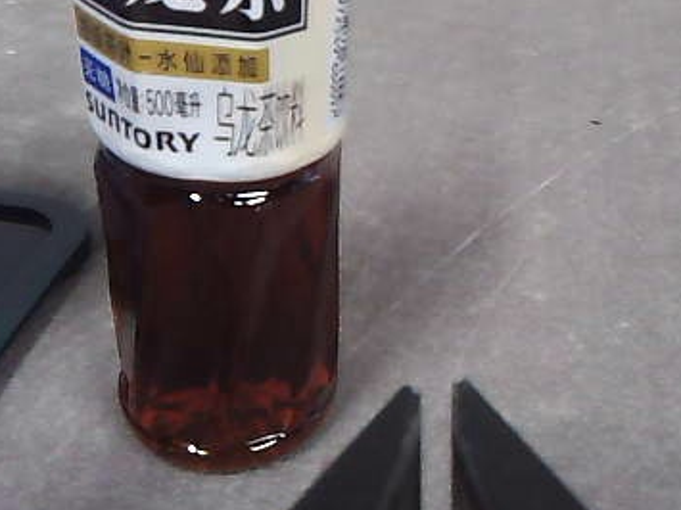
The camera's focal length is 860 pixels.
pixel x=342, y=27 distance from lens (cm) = 18.8
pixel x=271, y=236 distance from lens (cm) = 20.7
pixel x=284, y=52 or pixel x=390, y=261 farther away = pixel x=390, y=261
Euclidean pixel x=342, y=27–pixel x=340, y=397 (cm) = 12.9
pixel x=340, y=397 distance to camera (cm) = 27.5
